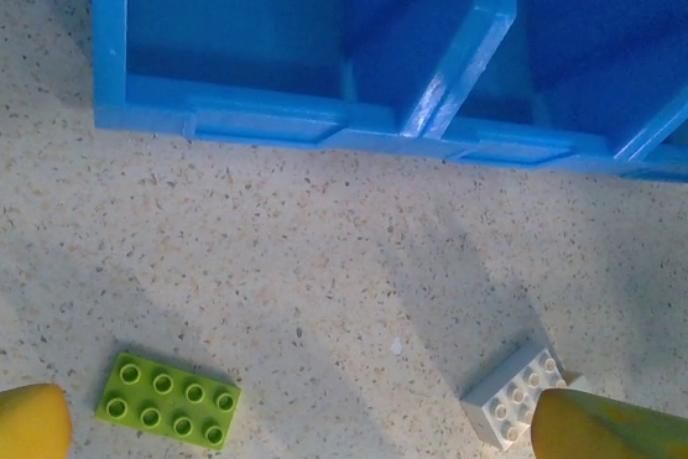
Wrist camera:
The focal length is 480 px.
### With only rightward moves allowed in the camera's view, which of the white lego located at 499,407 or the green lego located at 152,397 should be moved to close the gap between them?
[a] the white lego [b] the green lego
b

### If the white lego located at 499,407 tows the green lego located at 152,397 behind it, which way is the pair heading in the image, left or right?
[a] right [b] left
a

